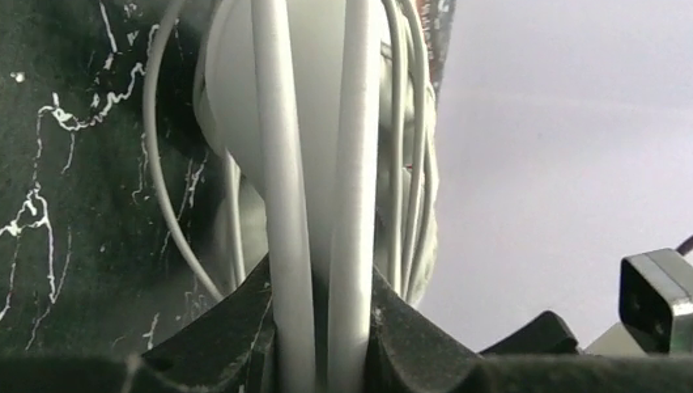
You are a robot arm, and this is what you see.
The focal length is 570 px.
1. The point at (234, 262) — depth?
~27.8 cm
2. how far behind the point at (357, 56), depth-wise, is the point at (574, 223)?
~69.8 cm
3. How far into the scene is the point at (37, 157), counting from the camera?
~17.2 cm
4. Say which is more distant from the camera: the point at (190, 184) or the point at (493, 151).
The point at (493, 151)
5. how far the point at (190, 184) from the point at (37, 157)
~8.8 cm
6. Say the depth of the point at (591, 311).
~77.4 cm
